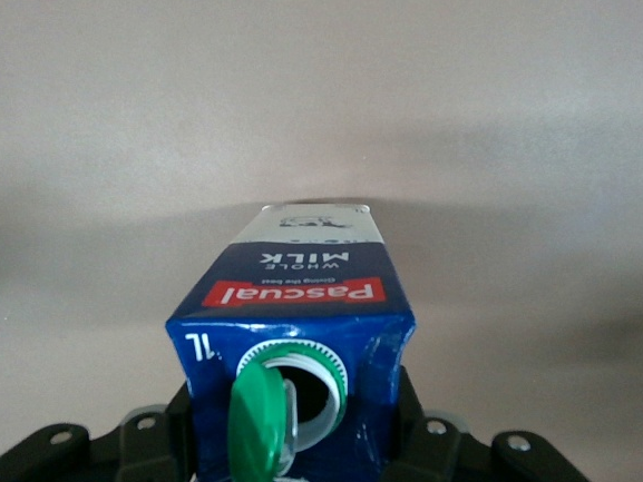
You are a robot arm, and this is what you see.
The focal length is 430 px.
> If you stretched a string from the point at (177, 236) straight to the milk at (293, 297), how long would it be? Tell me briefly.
approx 23.6 centimeters
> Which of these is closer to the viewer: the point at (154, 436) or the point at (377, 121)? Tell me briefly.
the point at (154, 436)
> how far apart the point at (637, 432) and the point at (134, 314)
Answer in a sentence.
It's about 45.5 centimeters.
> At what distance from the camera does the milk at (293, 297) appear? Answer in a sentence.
The camera is 13.6 centimeters from the milk at (293, 297).
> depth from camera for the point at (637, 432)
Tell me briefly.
Approximately 38.4 centimeters.
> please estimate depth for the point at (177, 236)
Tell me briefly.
34.6 centimeters or so.
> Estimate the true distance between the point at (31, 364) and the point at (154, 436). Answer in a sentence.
The distance is about 33.3 centimeters.
